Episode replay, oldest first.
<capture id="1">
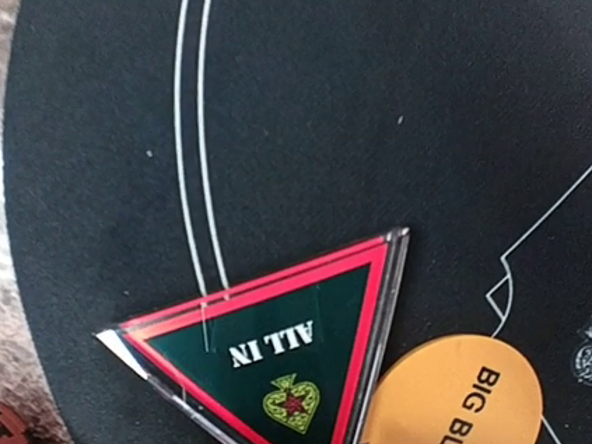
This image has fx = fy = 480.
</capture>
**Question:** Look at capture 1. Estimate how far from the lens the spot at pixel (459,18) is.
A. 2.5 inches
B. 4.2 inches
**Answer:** B. 4.2 inches

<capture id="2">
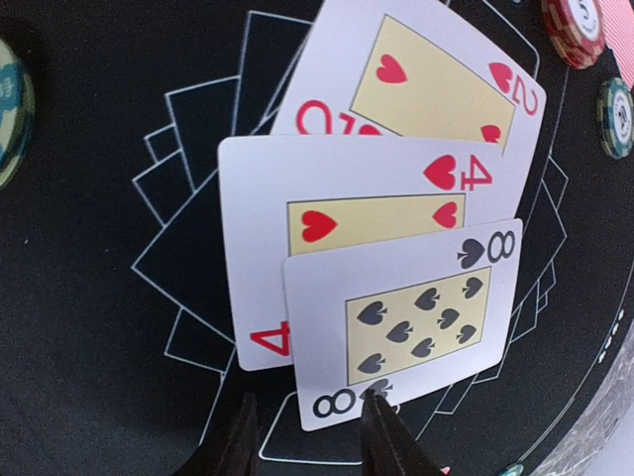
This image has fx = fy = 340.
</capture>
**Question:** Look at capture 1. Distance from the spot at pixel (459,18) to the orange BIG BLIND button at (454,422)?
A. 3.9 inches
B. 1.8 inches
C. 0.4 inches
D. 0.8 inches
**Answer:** A. 3.9 inches

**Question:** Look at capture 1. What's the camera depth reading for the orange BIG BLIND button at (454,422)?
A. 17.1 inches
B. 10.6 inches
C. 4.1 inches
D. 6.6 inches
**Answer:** C. 4.1 inches

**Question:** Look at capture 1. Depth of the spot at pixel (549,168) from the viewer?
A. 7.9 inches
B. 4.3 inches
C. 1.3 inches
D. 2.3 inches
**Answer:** B. 4.3 inches

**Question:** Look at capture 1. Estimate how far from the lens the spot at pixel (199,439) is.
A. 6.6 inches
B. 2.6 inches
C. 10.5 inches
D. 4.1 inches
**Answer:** D. 4.1 inches

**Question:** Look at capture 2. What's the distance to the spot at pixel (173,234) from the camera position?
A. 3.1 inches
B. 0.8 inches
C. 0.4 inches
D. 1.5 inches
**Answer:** A. 3.1 inches

